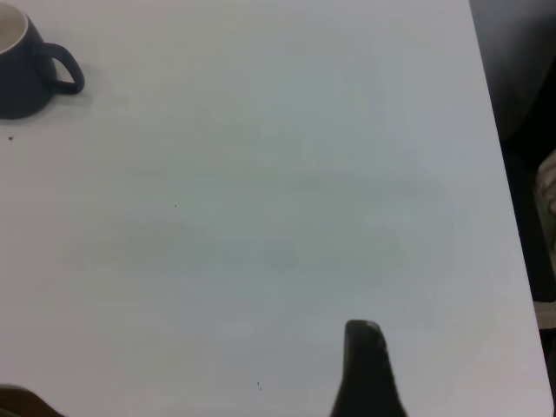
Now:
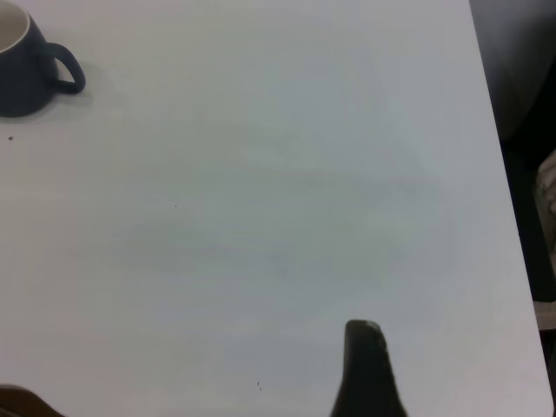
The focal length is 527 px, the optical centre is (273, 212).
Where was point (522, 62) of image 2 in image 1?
[522, 61]
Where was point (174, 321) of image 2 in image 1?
[173, 321]
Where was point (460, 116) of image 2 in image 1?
[460, 116]
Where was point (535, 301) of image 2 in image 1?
[535, 301]
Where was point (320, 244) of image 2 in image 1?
[319, 244]
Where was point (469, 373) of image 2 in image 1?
[469, 373]
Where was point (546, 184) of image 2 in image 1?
[546, 183]
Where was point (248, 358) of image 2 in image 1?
[248, 358]
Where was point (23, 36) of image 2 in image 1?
[22, 36]
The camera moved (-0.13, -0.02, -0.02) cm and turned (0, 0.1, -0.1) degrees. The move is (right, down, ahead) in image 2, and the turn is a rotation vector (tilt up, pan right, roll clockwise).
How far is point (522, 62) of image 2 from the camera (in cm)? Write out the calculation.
Same point in image 1: (522, 61)
Lens distortion: small
Without the rotation = (522, 61) rotated by (0, -0.1, 0.1) degrees = (521, 62)
Shift in x = 521 - 522 = -1 px, too small to triangulate
Estimated depth: about 92.3 cm
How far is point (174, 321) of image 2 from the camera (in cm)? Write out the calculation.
Same point in image 1: (173, 321)
Lens distortion: small
Without the rotation = (173, 321) rotated by (0, -0.1, 0.1) degrees = (172, 321)
Shift in x = 172 - 174 = -2 px, too small to triangulate
Estimated depth: about 46.6 cm
